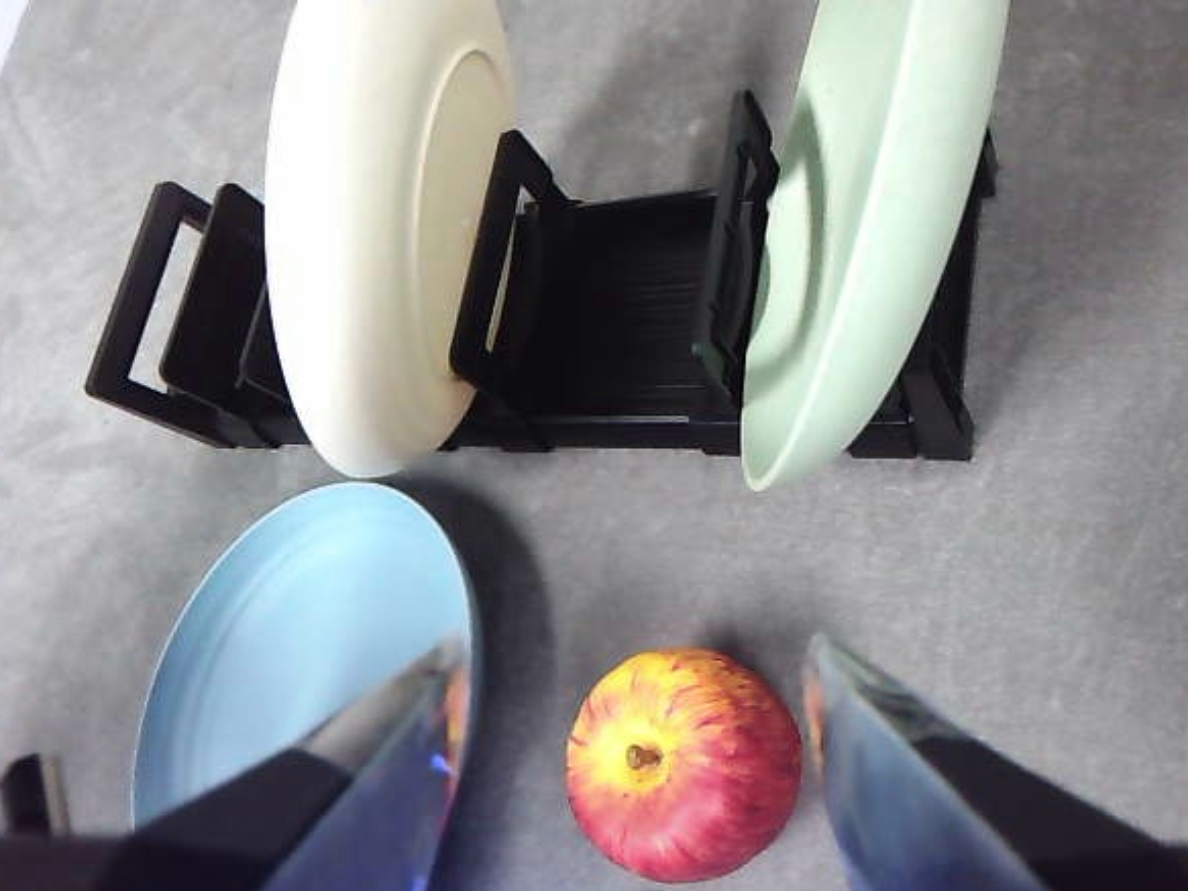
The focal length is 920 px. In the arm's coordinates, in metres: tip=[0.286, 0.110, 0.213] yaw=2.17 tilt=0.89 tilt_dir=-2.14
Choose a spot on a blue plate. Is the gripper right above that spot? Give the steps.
Blue plate: at (300, 635)
Spot straight below the gripper: (898, 801)
Error right in the image ~ -0.269 m
Error up in the image ~ 0.083 m
Image right, in the arm's axes = (cos(yaw), sin(yaw)) = (cos(2.17), sin(2.17)) = (-0.564, 0.826)
Image up, in the arm's axes = (-sin(yaw), cos(yaw)) = (-0.826, -0.564)
Move = error right * image right + error up * image up = -0.269 * (-0.564, 0.826) + 0.083 * (-0.826, -0.564) = (0.083, -0.269) m
New position = tip + move = (0.286, 0.110) + (0.083, -0.269) = (0.369, -0.159) m
Length of the move = sqrt(0.083**2 + (-0.269)**2) = 0.282 m
Lined up (within 0.02 m)? 0.282 >= 0.02, so no
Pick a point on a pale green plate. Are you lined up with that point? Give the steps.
Pale green plate: at (869, 227)
Spot straight below the gripper: (898, 801)
Error right in the image ~ 0.036 m, after correcting for the viewing angle (in raw pixels, the point is left of the landing spot)
Error up in the image ~ 0.093 m
Image right, in the arm's axes = (cos(yaw), sin(yaw)) = (cos(2.17), sin(2.17)) = (-0.564, 0.826)
Image up, in the arm's axes = (-sin(yaw), cos(yaw)) = (-0.826, -0.564)
Move = error right * image right + error up * image up = 0.036 * (-0.564, 0.826) + 0.093 * (-0.826, -0.564) = (-0.097, -0.023) m
New position = tip + move = (0.286, 0.110) + (-0.097, -0.023) = (0.189, 0.087) m
Length of the move = sqrt((-0.097)**2 + (-0.023)**2) = 0.100 m
Lined up (within 0.02 m)? 0.100 >= 0.02, so no
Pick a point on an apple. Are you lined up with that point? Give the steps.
Apple: at (683, 765)
Spot straight below the gripper: (898, 801)
Error right in the image ~ -0.048 m
Error up in the image ~ 0.005 m
Image right, in the arm's axes = (cos(yaw), sin(yaw)) = (cos(2.17), sin(2.17)) = (-0.564, 0.826)
Image up, in the arm's axes = (-sin(yaw), cos(yaw)) = (-0.826, -0.564)
Move = error right * image right + error up * image up = -0.048 * (-0.564, 0.826) + 0.005 * (-0.826, -0.564) = (0.023, -0.042) m
New position = tip + move = (0.286, 0.110) + (0.023, -0.042) = (0.309, 0.068) m
Length of the move = sqrt(0.023**2 + (-0.042)**2) = 0.048 m
Lined up (within 0.02 m)? 0.048 >= 0.02, so no
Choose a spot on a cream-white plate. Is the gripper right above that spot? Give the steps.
Cream-white plate: at (382, 227)
Spot straight below the gripper: (898, 801)
Error right in the image ~ -0.103 m
Error up in the image ~ 0.147 m
Image right, in the arm's axes = (cos(yaw), sin(yaw)) = (cos(2.17), sin(2.17)) = (-0.564, 0.826)
Image up, in the arm's axes = (-sin(yaw), cos(yaw)) = (-0.826, -0.564)
Move = error right * image right + error up * image up = -0.103 * (-0.564, 0.826) + 0.147 * (-0.826, -0.564) = (-0.063, -0.168) m
New position = tip + move = (0.286, 0.110) + (-0.063, -0.168) = (0.223, -0.058) m
Length of the move = sqrt((-0.063)**2 + (-0.168)**2) = 0.179 m
Lined up (within 0.02 m)? 0.179 >= 0.02, so no
